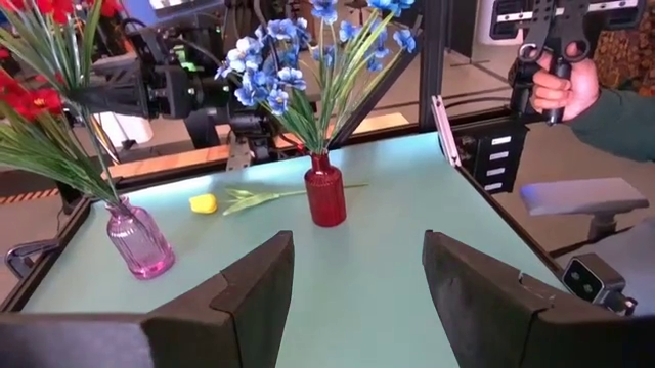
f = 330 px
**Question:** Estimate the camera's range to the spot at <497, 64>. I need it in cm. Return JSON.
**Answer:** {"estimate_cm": 346.1}

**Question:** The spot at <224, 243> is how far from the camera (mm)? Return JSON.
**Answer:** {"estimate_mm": 536}

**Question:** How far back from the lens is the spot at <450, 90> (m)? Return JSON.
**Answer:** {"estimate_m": 3.072}

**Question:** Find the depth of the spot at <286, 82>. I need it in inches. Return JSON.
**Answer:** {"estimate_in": 16.1}

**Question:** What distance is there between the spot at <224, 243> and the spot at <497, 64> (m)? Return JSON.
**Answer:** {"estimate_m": 3.767}

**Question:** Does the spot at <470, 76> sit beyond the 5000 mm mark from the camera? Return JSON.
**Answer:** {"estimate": false}

